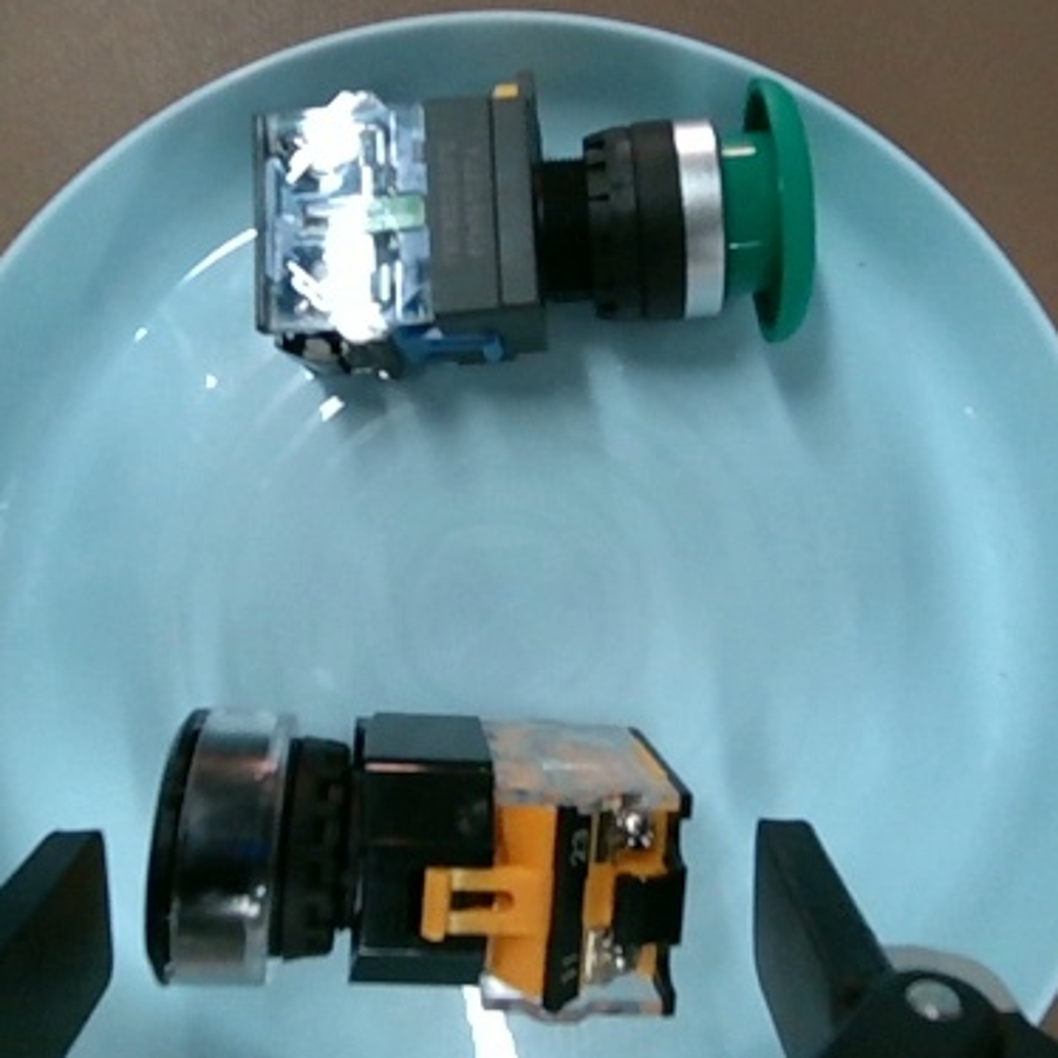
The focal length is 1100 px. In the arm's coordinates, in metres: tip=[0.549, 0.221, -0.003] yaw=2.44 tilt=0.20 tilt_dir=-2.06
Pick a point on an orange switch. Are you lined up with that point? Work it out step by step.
Orange switch: pixel (445, 855)
Spot straight below the gripper: (437, 848)
Error right in the picture ≈ 0.004 m
Error up in the picture ≈ 0.006 m
Picture right, in the arm's axes = (cos(yaw), sin(yaw)) = (cos(2.44), sin(2.44)) = (-0.764, 0.645)
Picture up, in the arm's axes = (-sin(yaw), cos(yaw)) = (-0.645, -0.764)
Move = error right × picture right + error up × picture up = 0.004 × (-0.764, 0.645) + 0.006 × (-0.645, -0.764) = (-0.007, -0.002) m
Target = tip + move = (0.549, 0.221) + (-0.007, -0.002) = (0.542, 0.219) m
Length of the move = √((-0.007)² + (-0.002)²) = 0.007 m
Lined up (within 0.02 m)? 0.007 < 0.02, so yes
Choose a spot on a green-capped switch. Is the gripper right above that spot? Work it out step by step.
Green-capped switch: pixel (499, 224)
Spot straight below the gripper: (437, 848)
Error right in the picture ≈ 0.012 m
Error up in the picture ≈ 0.090 m
Picture right, in the arm's axes = (cos(yaw), sin(yaw)) = (cos(2.44), sin(2.44)) = (-0.764, 0.645)
Picture up, in the arm's axes = (-sin(yaw), cos(yaw)) = (-0.645, -0.764)
Move = error right × picture right + error up × picture up = 0.012 × (-0.764, 0.645) + 0.090 × (-0.645, -0.764) = (-0.067, -0.061) m
Target = tip + move = (0.549, 0.221) + (-0.067, -0.061) = (0.482, 0.160) m
Length of the move = √((-0.067)² + (-0.061)²) = 0.091 m
Lined up (within 0.02 m)? 0.091 ≥ 0.02, so no
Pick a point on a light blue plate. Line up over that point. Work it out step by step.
Light blue plate: pixel (527, 564)
Spot straight below the gripper: (437, 848)
Error right in the picture ≈ 0.014 m
Error up in the picture ≈ 0.042 m
Picture right, in the arm's axes = (cos(yaw), sin(yaw)) = (cos(2.44), sin(2.44)) = (-0.764, 0.645)
Picture up, in the arm's axes = (-sin(yaw), cos(yaw)) = (-0.645, -0.764)
Move = error right × picture right + error up × picture up = 0.014 × (-0.764, 0.645) + 0.042 × (-0.645, -0.764) = (-0.038, -0.023) m
Target = tip + move = (0.549, 0.221) + (-0.038, -0.023) = (0.511, 0.198) m
Length of the move = √((-0.038)² + (-0.023)²) = 0.044 m
Lined up before moving (within 0.02 m)? 0.044 ≥ 0.02, so no
